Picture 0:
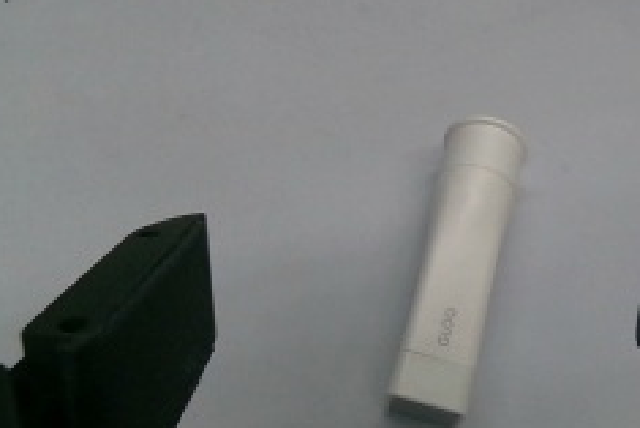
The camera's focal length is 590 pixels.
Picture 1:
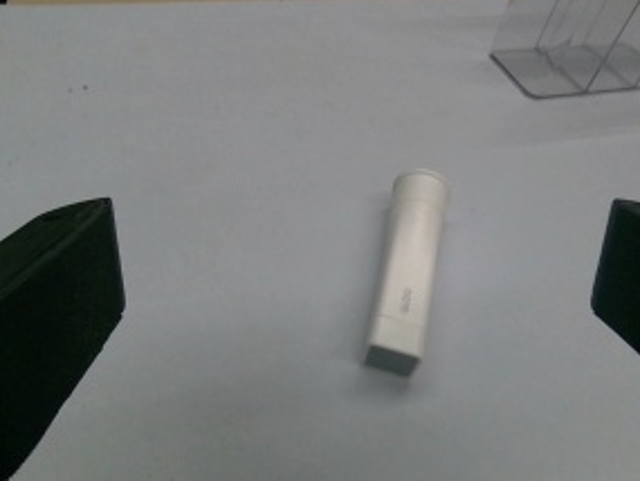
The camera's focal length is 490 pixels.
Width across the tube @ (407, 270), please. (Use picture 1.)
2.0 cm
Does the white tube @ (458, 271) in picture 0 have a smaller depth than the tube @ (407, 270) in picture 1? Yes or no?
Yes
